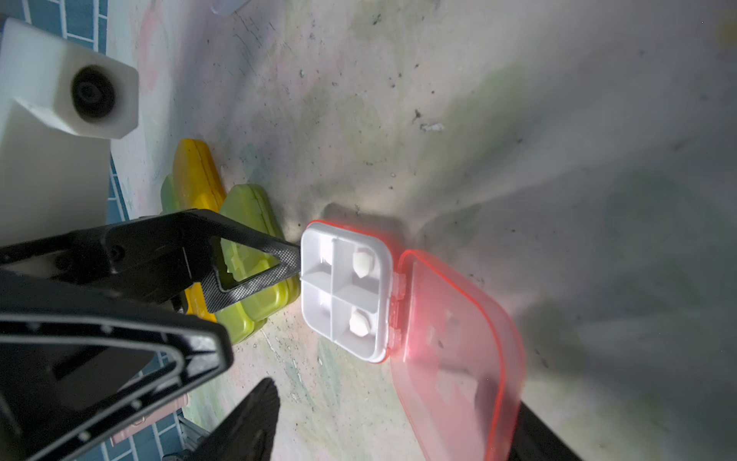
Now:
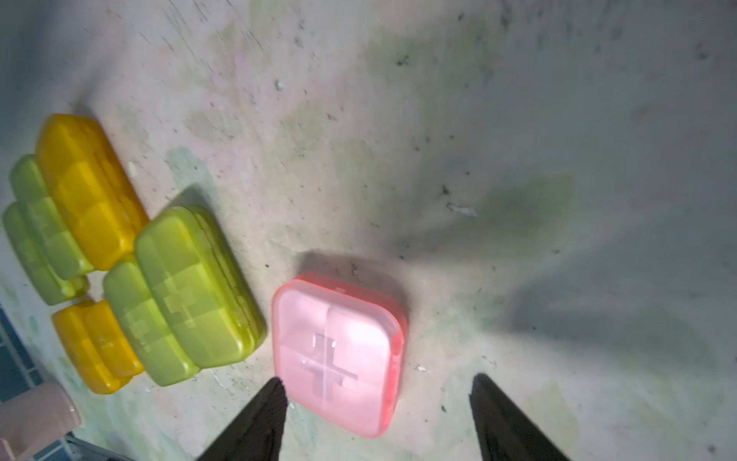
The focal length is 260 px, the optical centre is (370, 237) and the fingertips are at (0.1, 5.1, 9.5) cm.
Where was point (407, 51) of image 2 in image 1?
[379, 11]
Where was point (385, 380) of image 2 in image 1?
[381, 305]
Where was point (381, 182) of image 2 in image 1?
[371, 124]
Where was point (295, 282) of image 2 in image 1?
[313, 223]
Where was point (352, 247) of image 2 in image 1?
[354, 189]
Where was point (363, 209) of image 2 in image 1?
[360, 152]
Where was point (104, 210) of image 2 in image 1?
[203, 199]
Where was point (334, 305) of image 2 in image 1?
[339, 237]
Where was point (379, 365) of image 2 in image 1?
[377, 290]
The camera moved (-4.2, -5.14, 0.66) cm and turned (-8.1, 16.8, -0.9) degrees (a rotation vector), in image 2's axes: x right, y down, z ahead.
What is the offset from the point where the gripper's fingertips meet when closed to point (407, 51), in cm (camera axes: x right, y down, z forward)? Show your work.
Match in image 1: (379, 11)
Lens distortion: small
Without the rotation = (379, 11) rotated by (8.1, -16.8, 0.9) degrees = (301, -74)
Parallax in y = -74 - 51 = -125 px
Pixels from centre = -74 - 237 = -311 px
Depth = (focal length * move down - pixels from centre * move ahead) / parallax = (260 * (-5.14) - (-311) * 0.66) / (-125) = (-1336.4 - (-205.26)) / (-125) = -1131.14 / (-125) = 9.0 cm
Right of the camera ~ 1.3 cm
Down from the camera ~ -6.0 cm
From the fingertips = (right, down, depth) - fingertips = (1.3, -6.0, 9.0) - (0.1, 5.1, 9.5) = (1.2, -11.1, -0.5) cm
Would the fingertips close on that exact spot? no
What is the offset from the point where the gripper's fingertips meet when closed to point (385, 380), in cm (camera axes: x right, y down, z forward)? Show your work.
Match in image 1: (381, 305)
Lens distortion: small
Without the rotation = (381, 305) rotated by (8.1, -16.8, 0.9) degrees = (303, 268)
Parallax in y = 268 - 380 = -112 px
Pixels from centre = 268 - 237 = 31 px
Depth = (focal length * move down - pixels from centre * move ahead) / parallax = (260 * (-5.14) - 31 * 0.66) / (-112) = (-1336.4 - 20.46) / (-112) = -1356.86 / (-112) = 12.1 cm
Right of the camera ~ 0.7 cm
Down from the camera ~ 6.2 cm
From the fingertips = (right, down, depth) - fingertips = (0.7, 6.2, 12.1) - (0.1, 5.1, 9.5) = (0.6, 1.1, 2.6) cm
Would the fingertips close on that exact spot? no
